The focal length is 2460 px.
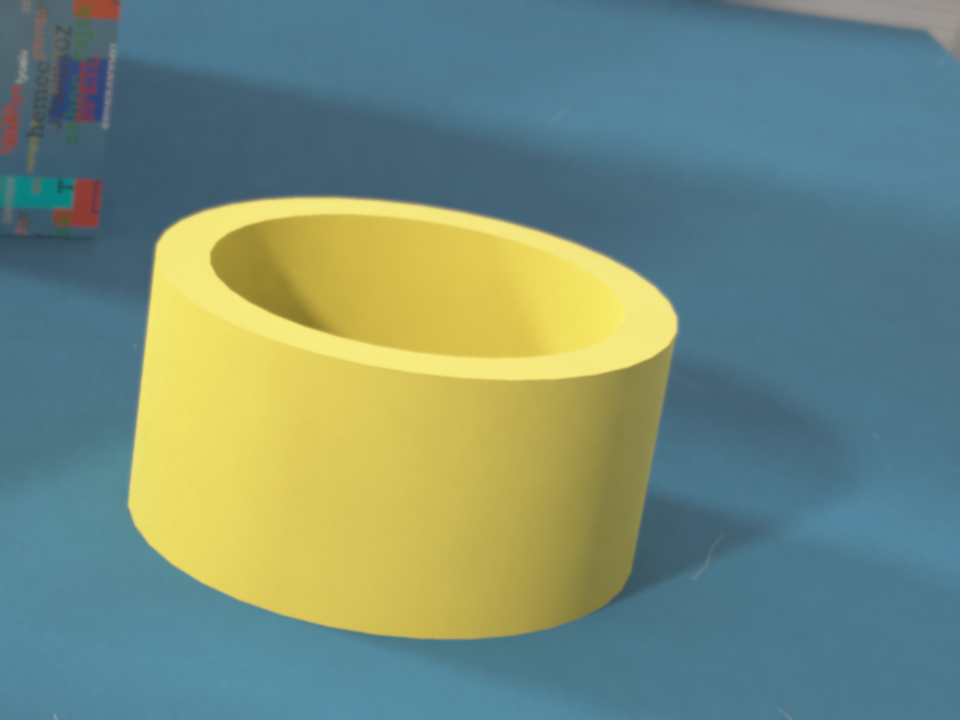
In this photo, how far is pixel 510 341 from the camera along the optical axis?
0.48m

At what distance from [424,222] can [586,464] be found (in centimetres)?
8.1

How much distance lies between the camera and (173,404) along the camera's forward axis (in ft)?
1.40

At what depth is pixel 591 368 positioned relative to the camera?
41.8cm

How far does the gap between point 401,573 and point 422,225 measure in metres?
0.09

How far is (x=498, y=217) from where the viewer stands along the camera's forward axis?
0.66 meters

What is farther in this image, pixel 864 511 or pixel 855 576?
pixel 864 511

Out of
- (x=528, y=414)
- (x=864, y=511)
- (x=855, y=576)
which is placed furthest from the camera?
(x=864, y=511)

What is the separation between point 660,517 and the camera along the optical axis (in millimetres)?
486

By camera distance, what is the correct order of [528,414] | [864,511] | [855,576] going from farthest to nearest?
[864,511], [855,576], [528,414]

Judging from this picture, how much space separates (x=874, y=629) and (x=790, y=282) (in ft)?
0.68

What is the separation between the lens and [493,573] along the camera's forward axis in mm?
420

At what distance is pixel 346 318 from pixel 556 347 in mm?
43

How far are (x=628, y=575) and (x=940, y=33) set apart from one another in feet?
1.96

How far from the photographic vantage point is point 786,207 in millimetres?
715

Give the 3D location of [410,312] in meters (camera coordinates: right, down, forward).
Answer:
(-0.014, -0.009, 0.490)

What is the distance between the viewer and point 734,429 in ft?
1.76

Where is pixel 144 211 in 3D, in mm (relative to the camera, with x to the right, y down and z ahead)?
(-84, -37, 620)

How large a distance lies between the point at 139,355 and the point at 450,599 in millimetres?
133

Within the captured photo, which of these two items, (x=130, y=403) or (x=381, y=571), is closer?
(x=381, y=571)

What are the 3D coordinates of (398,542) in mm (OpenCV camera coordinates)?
(-14, 31, 413)

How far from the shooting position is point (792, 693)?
422 mm
